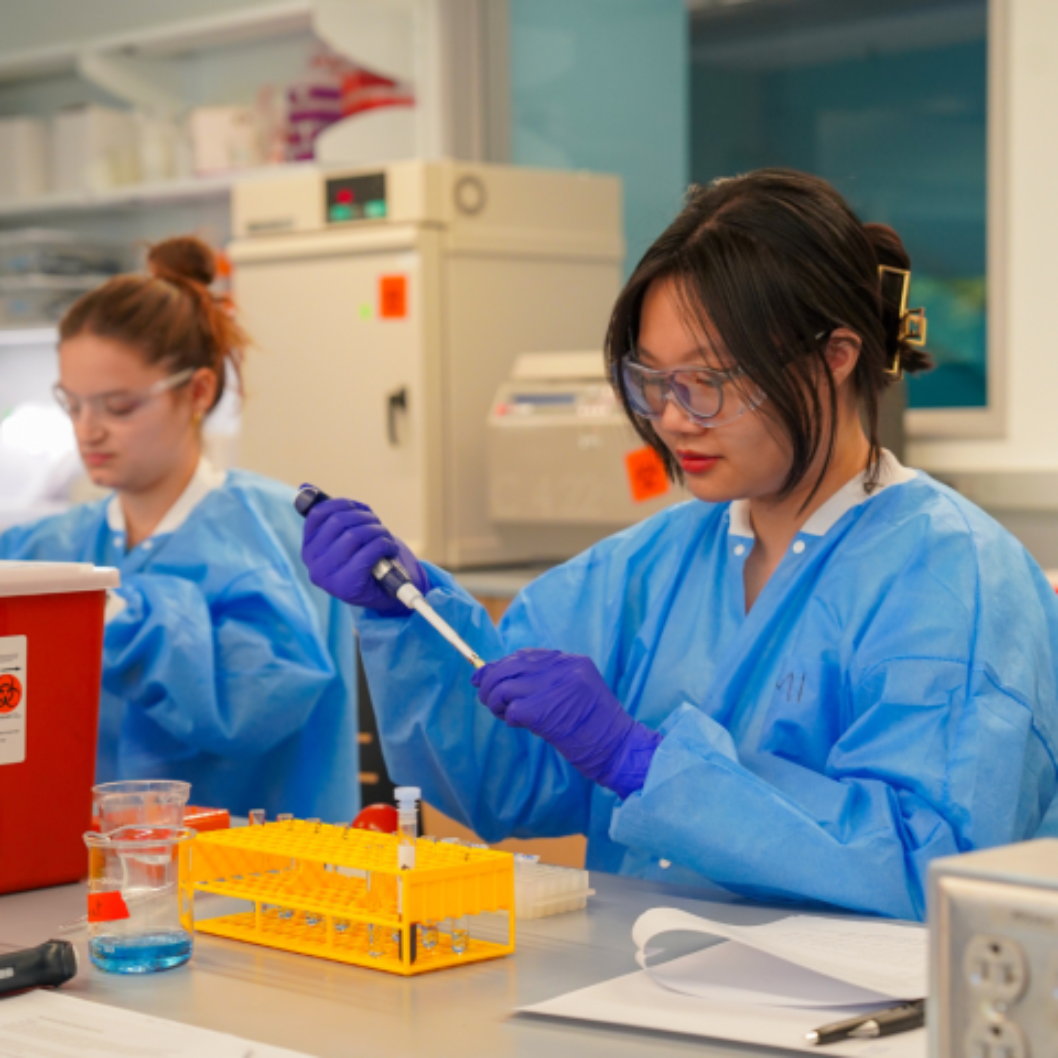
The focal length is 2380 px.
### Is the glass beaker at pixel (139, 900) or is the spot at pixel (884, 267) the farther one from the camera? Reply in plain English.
Looks like the spot at pixel (884, 267).

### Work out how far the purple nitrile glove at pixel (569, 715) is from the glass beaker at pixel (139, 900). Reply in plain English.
Estimated: 0.34 meters.

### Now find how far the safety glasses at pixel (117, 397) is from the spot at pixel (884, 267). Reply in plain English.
My estimate is 0.93 meters.

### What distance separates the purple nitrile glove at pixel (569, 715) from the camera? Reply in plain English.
1.69 meters from the camera.

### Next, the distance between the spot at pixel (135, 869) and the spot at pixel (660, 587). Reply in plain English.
Around 0.57 meters.

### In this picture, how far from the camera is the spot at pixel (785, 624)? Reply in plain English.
I'd estimate 1.79 meters.

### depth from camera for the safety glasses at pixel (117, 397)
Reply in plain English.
Roughly 2.42 meters.

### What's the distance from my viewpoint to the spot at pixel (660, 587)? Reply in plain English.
The depth is 1.93 meters.

